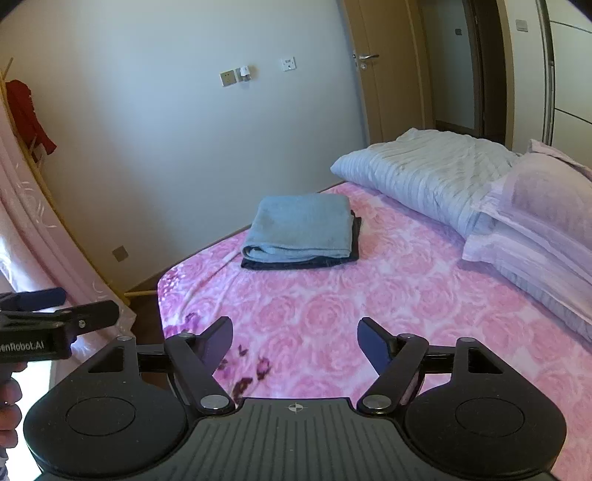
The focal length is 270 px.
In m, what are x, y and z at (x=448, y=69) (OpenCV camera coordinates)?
(1.657, -1.921, 2.077)

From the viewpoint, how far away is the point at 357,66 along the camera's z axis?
1709mm

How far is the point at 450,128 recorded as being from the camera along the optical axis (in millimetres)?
2568

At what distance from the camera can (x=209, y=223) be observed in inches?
72.10

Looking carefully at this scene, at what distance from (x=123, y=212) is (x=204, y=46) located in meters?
1.126

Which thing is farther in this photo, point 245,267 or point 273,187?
point 273,187

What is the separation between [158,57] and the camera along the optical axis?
3.752 feet

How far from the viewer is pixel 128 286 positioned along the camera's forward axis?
1707 mm

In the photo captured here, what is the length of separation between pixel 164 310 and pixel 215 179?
3.968ft

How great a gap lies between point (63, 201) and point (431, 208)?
6.060 ft

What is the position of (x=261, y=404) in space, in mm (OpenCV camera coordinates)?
(-7, 35, 56)

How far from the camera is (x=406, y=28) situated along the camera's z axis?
1713mm

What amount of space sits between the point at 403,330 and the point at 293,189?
164.2cm

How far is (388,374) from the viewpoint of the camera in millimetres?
68

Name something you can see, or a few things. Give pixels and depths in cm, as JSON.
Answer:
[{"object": "dark folded garment", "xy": [296, 263], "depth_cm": 71.8}]

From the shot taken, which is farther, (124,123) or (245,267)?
(124,123)

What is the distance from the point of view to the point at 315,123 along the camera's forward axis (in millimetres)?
1830

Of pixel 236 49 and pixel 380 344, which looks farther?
pixel 236 49
